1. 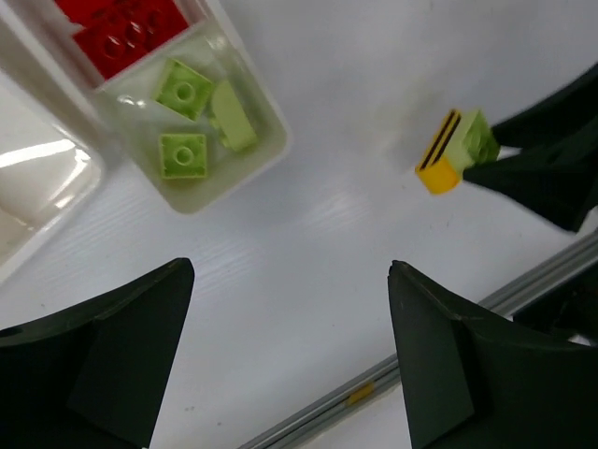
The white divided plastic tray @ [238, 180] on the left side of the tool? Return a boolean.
true

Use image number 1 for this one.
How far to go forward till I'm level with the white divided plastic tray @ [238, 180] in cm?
about 10 centimetres

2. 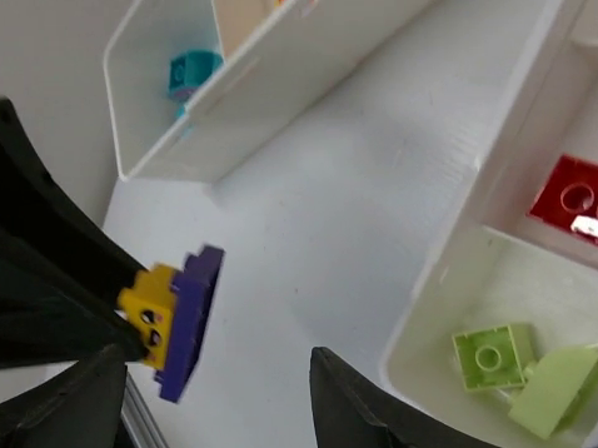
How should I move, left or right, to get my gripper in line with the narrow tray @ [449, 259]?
right

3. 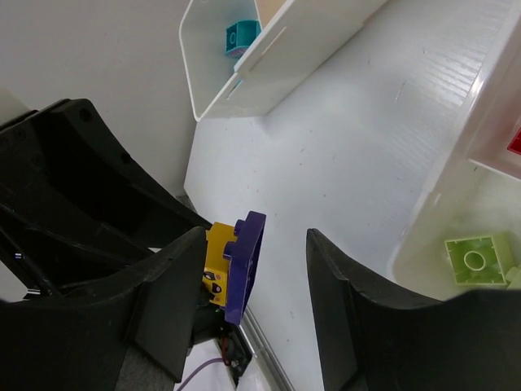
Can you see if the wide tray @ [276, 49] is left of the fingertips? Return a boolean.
false

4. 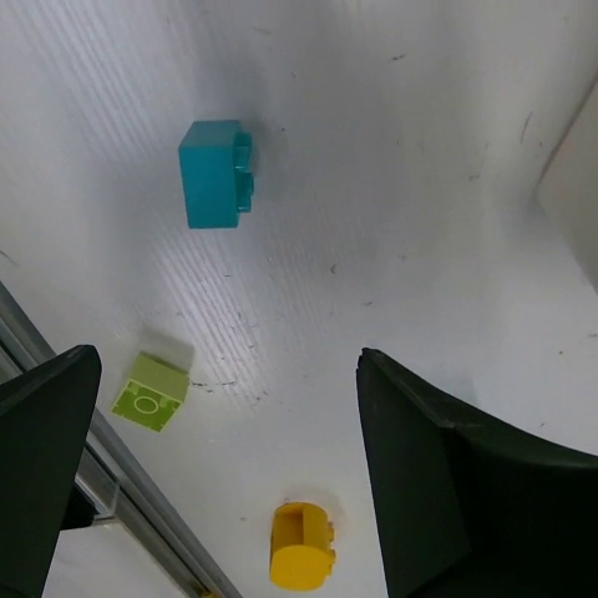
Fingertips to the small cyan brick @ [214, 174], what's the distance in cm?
about 7 centimetres

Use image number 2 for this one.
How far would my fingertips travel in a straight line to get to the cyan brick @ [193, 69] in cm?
about 37 centimetres

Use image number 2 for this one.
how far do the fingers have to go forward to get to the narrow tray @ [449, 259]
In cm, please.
about 9 centimetres

